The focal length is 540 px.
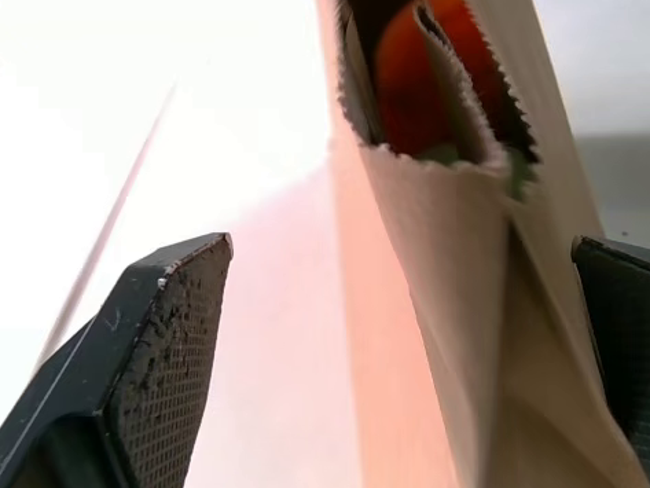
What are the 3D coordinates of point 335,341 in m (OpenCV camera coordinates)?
(0.004, 0.037, 0.207)

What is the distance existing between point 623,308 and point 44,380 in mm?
77

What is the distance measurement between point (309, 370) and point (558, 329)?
13.7cm

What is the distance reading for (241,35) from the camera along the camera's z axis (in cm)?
38.6

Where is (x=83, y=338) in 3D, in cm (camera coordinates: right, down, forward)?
(-2.9, 1.1, 6.6)

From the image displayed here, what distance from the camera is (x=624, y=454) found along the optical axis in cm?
7.6

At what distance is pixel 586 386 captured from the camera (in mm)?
74

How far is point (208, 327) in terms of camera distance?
3.55 inches

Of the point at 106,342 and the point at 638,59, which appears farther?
the point at 638,59

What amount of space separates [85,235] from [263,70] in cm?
15.5

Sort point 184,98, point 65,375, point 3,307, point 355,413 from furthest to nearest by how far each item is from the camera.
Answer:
point 184,98, point 3,307, point 355,413, point 65,375

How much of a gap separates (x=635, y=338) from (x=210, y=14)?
0.415 metres

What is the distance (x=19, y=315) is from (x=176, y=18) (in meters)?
0.275

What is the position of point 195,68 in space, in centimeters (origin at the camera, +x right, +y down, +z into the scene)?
(-8.7, -11.9, 36.3)

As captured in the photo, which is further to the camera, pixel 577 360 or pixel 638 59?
pixel 638 59

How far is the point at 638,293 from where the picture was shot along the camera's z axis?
0.075 m

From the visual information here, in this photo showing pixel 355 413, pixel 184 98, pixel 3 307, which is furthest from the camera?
pixel 184 98

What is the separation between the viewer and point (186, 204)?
10.74 inches

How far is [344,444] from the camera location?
0.180 metres

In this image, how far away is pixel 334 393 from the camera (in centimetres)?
19.3

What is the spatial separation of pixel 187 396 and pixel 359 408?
0.381ft

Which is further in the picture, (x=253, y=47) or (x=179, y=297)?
(x=253, y=47)

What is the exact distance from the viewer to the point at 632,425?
0.250 ft
